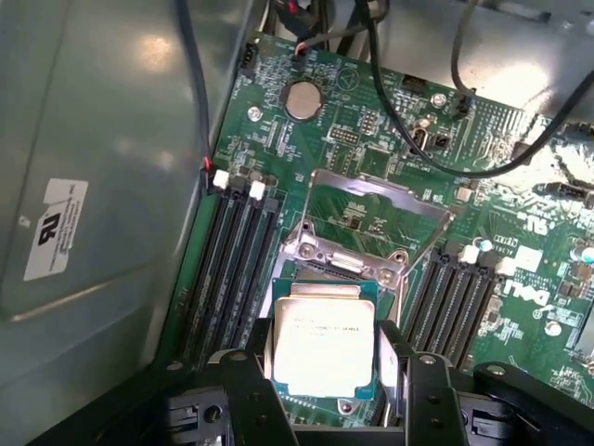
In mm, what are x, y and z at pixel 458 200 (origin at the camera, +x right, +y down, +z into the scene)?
(89, -15, 201)

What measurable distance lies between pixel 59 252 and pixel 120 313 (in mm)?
65

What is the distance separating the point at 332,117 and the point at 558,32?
0.439ft

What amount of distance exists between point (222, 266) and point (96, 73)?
0.127 m

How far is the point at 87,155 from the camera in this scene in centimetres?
11.1

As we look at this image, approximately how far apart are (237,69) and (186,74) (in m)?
0.057

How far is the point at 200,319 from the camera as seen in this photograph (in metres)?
0.215

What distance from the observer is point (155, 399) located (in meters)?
0.088

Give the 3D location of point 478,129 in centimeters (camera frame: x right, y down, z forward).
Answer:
(9.9, -5.3, 19.7)

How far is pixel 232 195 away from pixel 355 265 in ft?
0.255

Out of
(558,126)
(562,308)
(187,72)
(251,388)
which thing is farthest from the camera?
(562,308)

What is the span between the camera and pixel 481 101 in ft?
0.642

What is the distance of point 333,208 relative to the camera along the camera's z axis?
208mm

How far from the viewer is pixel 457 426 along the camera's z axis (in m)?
0.073

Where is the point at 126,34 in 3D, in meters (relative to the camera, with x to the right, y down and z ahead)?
(-0.052, -0.059, 0.110)

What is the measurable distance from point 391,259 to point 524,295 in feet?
0.251

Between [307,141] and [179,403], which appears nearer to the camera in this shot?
[179,403]

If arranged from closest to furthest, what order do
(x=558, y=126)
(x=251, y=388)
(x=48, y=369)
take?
1. (x=251, y=388)
2. (x=48, y=369)
3. (x=558, y=126)

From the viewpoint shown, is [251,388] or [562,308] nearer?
[251,388]

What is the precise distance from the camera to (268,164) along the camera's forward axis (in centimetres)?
21.0

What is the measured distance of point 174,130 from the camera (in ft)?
0.527

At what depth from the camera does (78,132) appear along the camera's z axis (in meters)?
0.104

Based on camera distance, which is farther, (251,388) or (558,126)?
(558,126)
